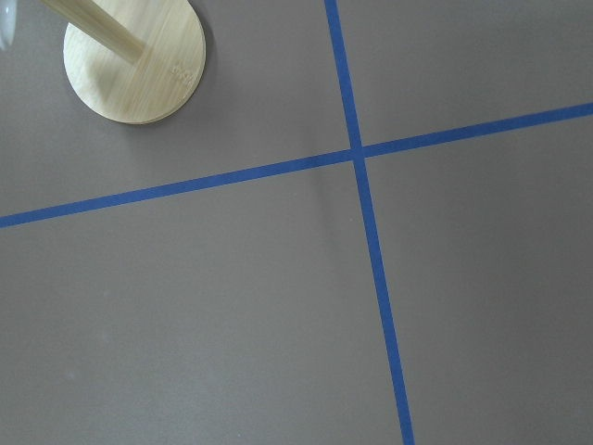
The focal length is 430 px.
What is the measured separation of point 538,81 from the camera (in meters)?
0.36

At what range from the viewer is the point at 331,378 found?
388 millimetres

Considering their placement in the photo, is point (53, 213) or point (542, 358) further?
point (53, 213)

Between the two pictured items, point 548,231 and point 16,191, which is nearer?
point 548,231

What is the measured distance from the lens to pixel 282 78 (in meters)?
0.38

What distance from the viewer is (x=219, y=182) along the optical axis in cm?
38.8

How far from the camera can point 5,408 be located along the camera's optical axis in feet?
1.38

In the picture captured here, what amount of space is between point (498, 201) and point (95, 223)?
14.18 inches

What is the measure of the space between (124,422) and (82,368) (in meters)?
0.07

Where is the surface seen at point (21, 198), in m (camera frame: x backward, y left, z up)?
(-0.406, 0.260, 0.025)

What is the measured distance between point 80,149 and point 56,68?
78 mm

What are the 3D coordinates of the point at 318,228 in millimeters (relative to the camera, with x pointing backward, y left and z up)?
(-382, -19, -3)

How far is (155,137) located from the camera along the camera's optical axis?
391mm

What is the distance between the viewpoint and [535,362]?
0.37m

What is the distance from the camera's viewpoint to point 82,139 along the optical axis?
397 mm

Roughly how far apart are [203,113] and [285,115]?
0.244 feet

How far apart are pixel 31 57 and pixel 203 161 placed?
0.620 feet

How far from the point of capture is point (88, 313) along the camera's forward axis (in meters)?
0.41

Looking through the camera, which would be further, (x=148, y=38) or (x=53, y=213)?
(x=53, y=213)

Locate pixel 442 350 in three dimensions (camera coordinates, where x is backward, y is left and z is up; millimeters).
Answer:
(-378, -128, -110)

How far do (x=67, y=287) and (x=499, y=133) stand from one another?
414mm
